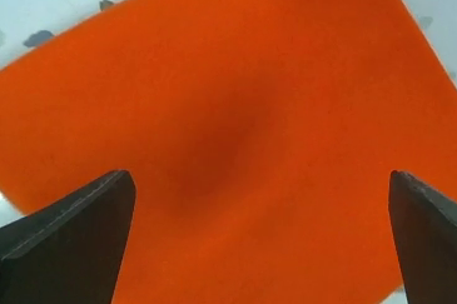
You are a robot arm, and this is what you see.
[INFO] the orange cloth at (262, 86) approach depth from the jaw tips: 10.0 cm
